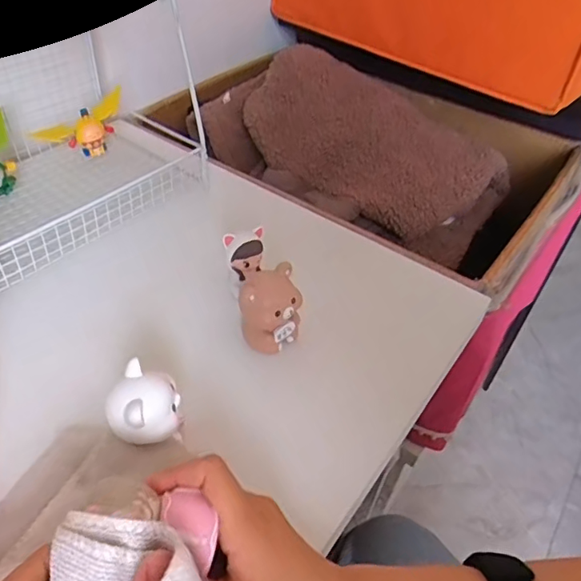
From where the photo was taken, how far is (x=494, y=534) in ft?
3.466

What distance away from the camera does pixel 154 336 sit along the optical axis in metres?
0.417

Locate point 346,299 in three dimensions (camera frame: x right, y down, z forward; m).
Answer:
(0.059, 0.010, 0.543)

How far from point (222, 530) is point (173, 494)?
32mm

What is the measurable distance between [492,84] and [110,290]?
0.560 metres

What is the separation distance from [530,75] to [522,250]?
9.61 inches

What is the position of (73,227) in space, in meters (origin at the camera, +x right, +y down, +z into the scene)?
(-0.190, -0.055, 0.456)

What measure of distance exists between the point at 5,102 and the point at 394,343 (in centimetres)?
46.6

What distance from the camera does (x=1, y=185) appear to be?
0.517 m

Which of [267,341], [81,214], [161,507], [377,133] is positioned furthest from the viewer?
[377,133]

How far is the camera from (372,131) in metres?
0.702

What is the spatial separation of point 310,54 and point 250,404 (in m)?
0.538

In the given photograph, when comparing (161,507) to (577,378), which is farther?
(577,378)

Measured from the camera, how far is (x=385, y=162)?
674mm

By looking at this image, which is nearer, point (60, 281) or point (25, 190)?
point (60, 281)

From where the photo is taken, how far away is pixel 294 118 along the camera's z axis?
0.715 meters

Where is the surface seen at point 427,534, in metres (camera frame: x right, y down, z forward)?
(0.151, 0.269, 0.574)

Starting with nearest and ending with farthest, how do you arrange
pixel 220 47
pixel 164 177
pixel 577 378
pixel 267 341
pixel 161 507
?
pixel 161 507 < pixel 267 341 < pixel 164 177 < pixel 220 47 < pixel 577 378

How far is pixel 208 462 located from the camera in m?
0.271

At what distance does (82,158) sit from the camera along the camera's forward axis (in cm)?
59.7

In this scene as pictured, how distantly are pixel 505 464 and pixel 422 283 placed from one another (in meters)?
0.829

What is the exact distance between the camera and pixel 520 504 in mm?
1101

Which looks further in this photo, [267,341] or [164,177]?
[164,177]
